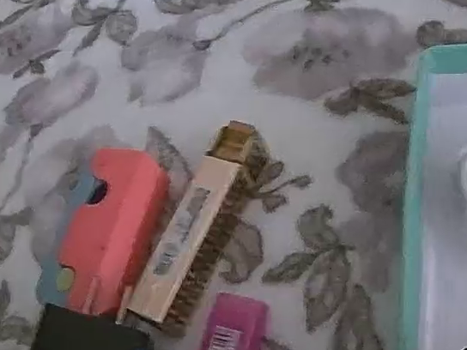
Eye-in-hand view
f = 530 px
[request] Toward which side of the frame must the beige brush-like bar be moved to get to the coral-and-blue case at column 110, row 237? Say left or right. Return JSON.
[reply] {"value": "left"}
[request] Is the beige brush-like bar over 0.95 centimetres across? Return JSON.
[reply] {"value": true}
